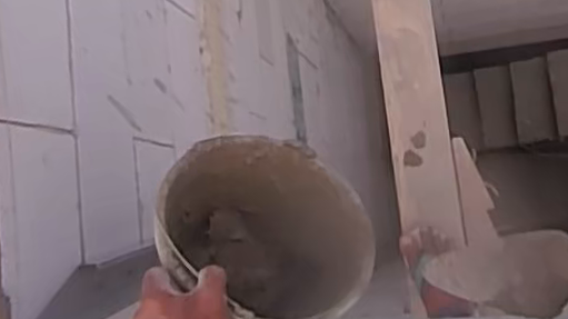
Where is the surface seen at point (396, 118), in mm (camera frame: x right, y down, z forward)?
(226, -83, 1429)

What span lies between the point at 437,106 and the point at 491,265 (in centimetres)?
77.5

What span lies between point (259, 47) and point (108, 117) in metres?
1.095

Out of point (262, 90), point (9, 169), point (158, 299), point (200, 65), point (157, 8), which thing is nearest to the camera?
point (158, 299)

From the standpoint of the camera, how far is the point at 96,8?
109.7 centimetres

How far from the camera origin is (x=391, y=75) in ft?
4.714

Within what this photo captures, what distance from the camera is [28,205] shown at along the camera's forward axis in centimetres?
83.6

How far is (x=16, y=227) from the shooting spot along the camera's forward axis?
2.647 ft

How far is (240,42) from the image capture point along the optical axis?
1.918m

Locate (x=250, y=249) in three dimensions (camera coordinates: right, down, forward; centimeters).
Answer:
(-4.2, 11.4, 91.6)

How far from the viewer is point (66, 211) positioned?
0.944 meters

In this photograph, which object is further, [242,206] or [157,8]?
[157,8]

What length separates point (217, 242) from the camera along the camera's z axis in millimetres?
929

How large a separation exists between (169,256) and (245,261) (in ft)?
0.536

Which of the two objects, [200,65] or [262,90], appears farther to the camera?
[262,90]

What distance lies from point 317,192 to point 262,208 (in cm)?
9.6

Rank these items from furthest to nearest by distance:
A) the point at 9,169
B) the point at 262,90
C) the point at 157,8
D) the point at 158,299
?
the point at 262,90
the point at 157,8
the point at 9,169
the point at 158,299

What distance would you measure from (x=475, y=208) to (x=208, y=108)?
0.612m

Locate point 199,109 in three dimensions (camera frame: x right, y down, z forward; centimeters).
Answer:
(-18.2, -10.8, 153.5)

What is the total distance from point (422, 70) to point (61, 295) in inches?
32.82

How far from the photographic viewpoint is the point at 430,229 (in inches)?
54.27

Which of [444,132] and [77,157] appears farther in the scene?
[444,132]

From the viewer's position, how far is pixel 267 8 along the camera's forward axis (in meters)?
2.297
